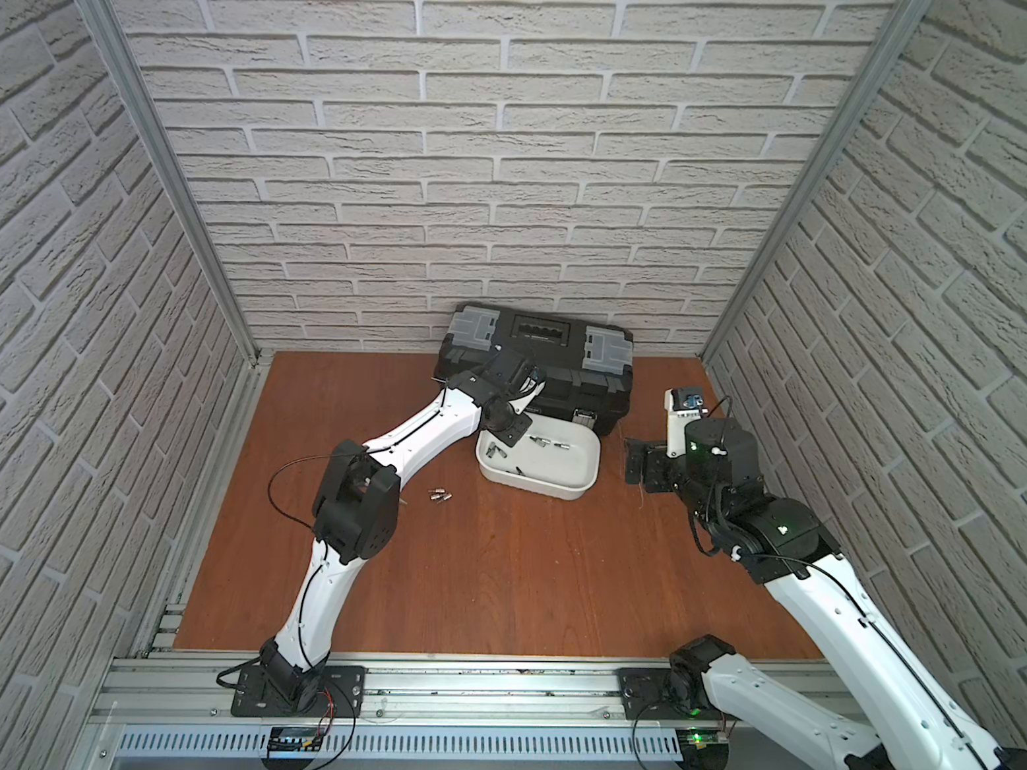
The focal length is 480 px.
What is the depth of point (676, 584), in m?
0.872
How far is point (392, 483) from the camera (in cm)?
54.5
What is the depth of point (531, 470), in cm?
101.0
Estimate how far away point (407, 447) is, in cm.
59.5
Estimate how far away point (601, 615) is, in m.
0.839
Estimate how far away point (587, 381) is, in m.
0.949
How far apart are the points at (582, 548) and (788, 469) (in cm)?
45.9
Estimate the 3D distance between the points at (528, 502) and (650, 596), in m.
0.271
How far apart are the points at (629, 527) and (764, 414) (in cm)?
41.3
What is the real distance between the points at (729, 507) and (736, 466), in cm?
4.7
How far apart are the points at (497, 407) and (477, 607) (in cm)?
38.5
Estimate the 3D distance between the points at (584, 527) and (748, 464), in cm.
47.2
